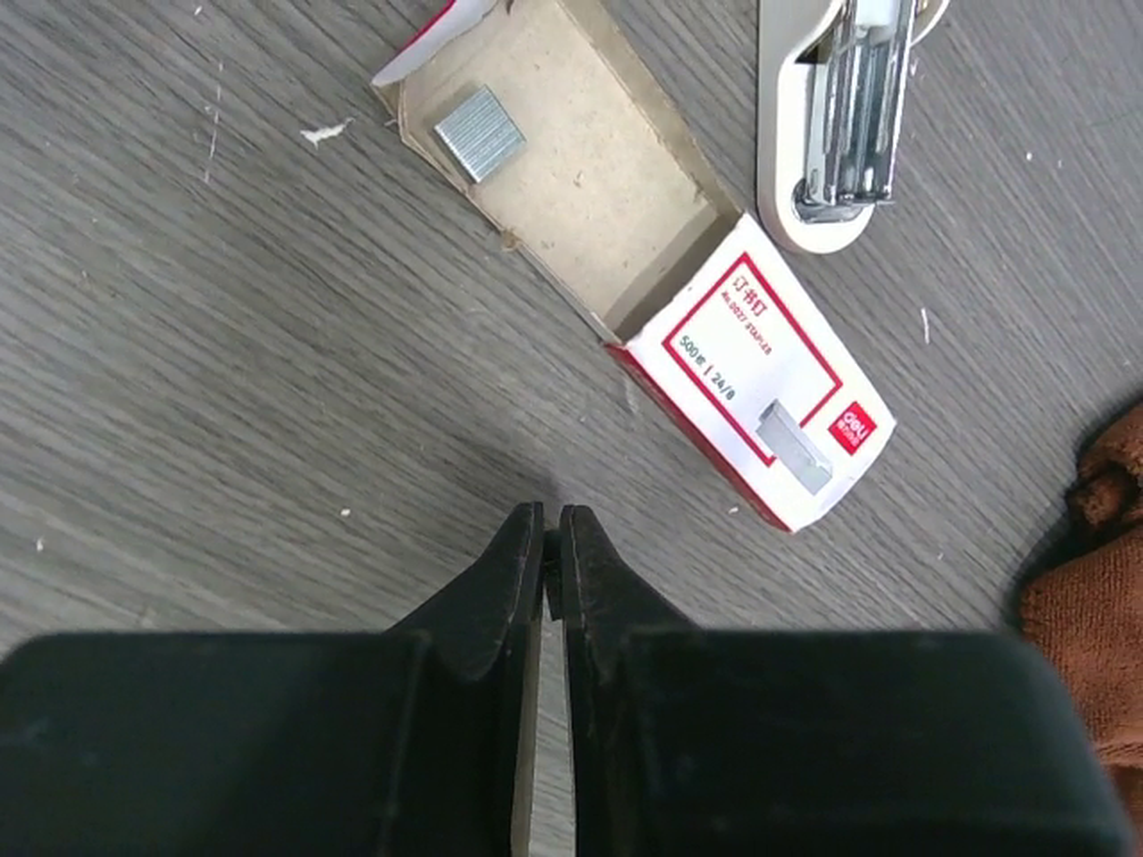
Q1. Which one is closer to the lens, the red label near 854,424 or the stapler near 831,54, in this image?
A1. stapler

